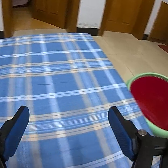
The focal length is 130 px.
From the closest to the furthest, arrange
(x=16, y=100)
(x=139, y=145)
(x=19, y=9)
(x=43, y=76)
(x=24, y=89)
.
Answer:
(x=139, y=145), (x=16, y=100), (x=24, y=89), (x=43, y=76), (x=19, y=9)

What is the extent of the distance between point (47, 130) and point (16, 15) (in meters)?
2.689

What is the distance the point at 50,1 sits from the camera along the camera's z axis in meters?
1.572

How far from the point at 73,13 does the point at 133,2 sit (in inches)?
46.26

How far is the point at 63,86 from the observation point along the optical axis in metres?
0.271

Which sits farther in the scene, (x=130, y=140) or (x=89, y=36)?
(x=89, y=36)

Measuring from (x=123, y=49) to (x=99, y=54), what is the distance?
1447 millimetres

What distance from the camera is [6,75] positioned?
10.02 inches

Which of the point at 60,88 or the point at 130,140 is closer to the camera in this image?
the point at 130,140

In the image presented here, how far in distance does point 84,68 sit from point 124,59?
4.225ft

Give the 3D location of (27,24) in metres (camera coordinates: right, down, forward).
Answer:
(-0.920, -0.972, 1.741)

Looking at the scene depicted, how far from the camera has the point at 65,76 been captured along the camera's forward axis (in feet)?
0.961

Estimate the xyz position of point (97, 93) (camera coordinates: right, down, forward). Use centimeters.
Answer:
(3.0, 2.1, 27.6)

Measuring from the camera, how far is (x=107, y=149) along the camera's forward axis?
0.636ft

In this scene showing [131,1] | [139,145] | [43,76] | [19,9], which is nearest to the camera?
[139,145]

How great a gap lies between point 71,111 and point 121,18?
216.4 centimetres

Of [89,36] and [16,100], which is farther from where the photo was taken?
[89,36]

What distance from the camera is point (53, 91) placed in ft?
0.845

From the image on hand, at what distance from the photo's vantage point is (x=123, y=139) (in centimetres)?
8.4

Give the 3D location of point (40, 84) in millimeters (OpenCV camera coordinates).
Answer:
(-95, 1, 261)

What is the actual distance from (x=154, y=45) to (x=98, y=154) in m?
2.532

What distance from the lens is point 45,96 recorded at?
0.795 ft

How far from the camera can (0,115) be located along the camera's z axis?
19.0 centimetres
